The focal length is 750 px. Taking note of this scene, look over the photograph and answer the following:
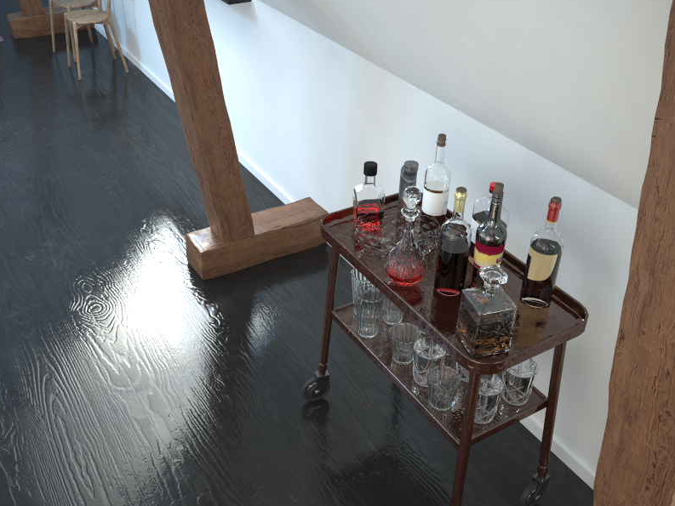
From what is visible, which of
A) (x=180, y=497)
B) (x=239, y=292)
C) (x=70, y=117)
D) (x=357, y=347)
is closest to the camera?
(x=180, y=497)

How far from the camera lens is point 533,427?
8.33 feet

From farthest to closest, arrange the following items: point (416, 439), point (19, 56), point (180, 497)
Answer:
point (19, 56) > point (416, 439) > point (180, 497)

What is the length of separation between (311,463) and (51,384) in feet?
3.23

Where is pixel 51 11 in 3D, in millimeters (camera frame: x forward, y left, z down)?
(5304, 2032, -1718)

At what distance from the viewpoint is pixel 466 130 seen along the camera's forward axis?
7.92ft

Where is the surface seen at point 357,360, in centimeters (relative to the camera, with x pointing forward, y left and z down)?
(283, -7, 40)

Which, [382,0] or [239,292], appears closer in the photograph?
[382,0]

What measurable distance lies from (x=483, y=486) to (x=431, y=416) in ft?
1.54

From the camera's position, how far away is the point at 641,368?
45.8 inches

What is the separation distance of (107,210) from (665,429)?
3.01m

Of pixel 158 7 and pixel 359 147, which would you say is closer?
pixel 158 7

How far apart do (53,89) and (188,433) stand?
3.22 metres

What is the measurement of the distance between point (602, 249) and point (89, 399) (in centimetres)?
176

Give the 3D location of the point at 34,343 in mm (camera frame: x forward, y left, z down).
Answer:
(2860, 1147, 341)

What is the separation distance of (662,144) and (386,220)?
1.28 metres

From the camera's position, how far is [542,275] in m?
1.91

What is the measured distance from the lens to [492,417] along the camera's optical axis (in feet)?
6.68

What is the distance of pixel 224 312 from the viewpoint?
304cm

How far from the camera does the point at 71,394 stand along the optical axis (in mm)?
2647

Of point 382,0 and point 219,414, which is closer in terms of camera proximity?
point 382,0

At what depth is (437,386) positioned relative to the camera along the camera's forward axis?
6.91ft

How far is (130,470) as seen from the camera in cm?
238
